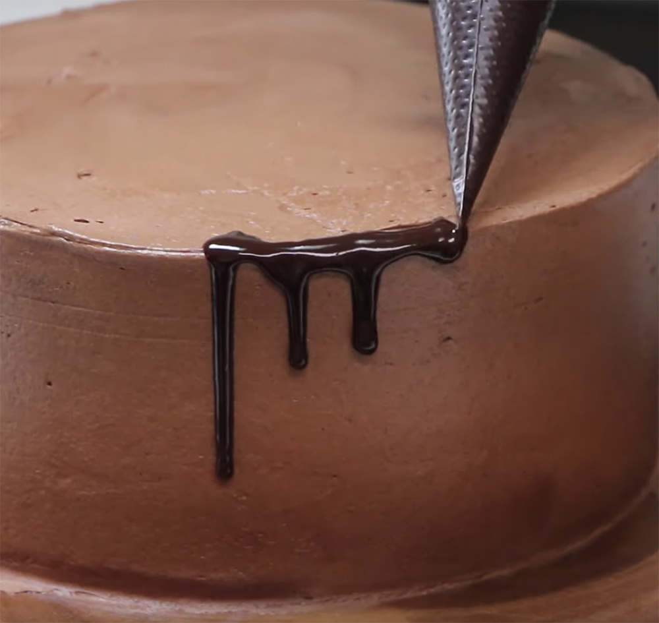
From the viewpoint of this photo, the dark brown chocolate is 44.5 cm away.
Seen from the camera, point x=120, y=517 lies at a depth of 47.6 cm.
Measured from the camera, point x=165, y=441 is 46.5 cm away.
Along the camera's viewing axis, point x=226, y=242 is 44.5 cm out.
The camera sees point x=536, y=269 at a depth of 46.8 cm.
